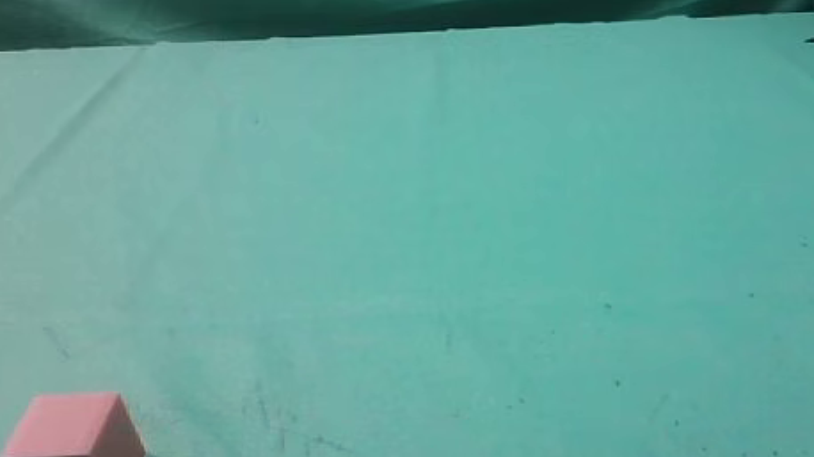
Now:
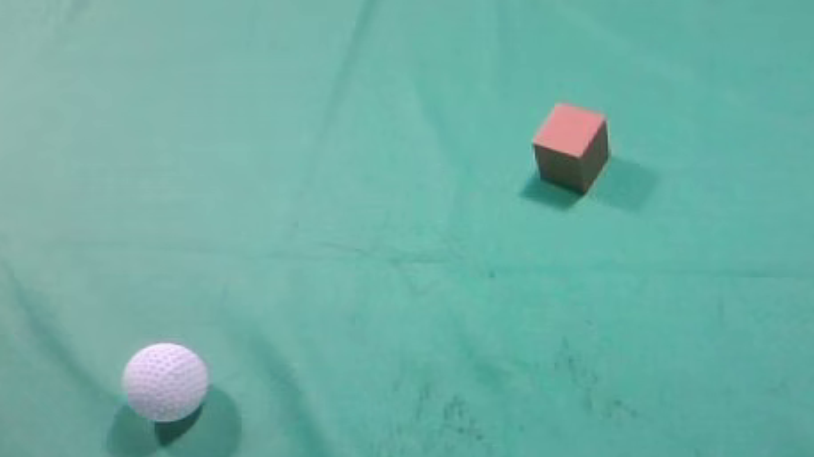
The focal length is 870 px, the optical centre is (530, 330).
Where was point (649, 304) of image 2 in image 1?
[365, 344]
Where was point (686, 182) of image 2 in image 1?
[411, 241]
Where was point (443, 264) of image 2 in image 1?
[110, 330]
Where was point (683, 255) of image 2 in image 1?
[406, 299]
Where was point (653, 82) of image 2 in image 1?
[377, 171]
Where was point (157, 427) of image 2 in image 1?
out of view
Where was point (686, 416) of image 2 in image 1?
[406, 444]
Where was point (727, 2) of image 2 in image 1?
[453, 115]
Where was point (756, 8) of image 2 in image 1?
[480, 118]
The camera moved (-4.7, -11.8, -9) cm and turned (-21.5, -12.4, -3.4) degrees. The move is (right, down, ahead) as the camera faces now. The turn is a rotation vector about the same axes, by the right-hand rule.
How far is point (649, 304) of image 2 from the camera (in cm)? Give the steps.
Same point in image 1: (365, 344)
Lens distortion: small
Without the rotation = (365, 344) rotated by (21.5, 12.4, 3.4) degrees = (562, 0)
Shift in y = 0 - 304 = -304 px
Pixels from centre = 0 - 330 = -330 px
Depth = (focal length * move down - pixels from centre * move ahead) / shift = (870 * (-11.8) - (-330) * (-9)) / (-304) = (-10266 - 2970) / (-304) = -13236 / (-304) = 43.5 cm
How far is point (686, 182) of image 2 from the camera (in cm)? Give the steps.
Same point in image 1: (411, 241)
Lens distortion: small
Without the rotation = (411, 241) rotated by (21.5, 12.4, 3.4) degrees = (616, -121)
Shift in y = -121 - 182 = -303 px
Pixels from centre = -121 - 330 = -451 px
Depth = (focal length * move down - pixels from centre * move ahead) / shift = (870 * (-11.8) - (-451) * (-9)) / (-303) = (-10266 - 4059) / (-303) = -14325 / (-303) = 47.3 cm
